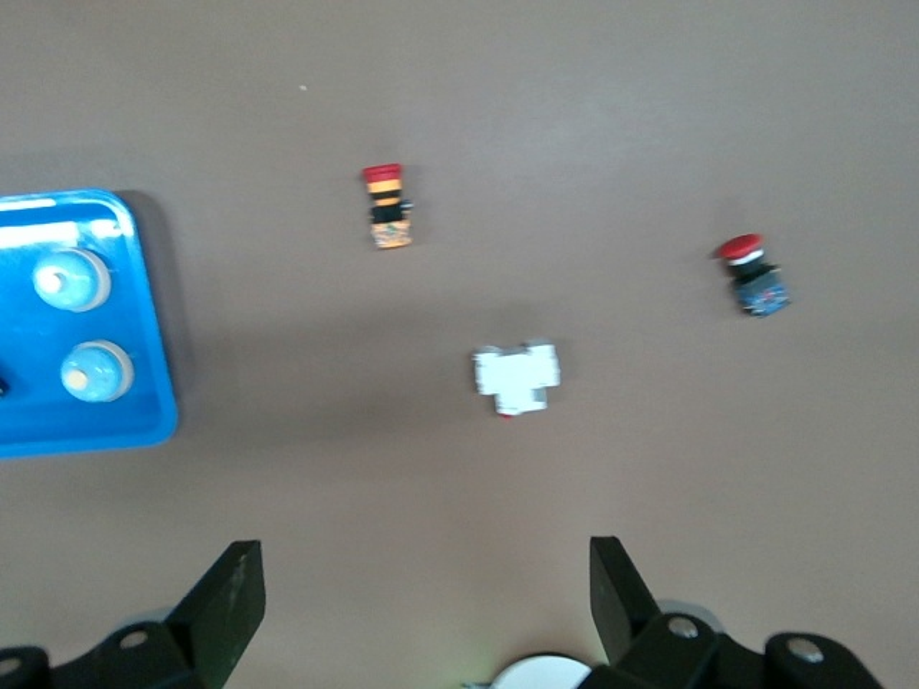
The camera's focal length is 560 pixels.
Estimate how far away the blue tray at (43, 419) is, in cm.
56.9
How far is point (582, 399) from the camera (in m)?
0.599
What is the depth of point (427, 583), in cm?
65.1
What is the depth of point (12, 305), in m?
0.579
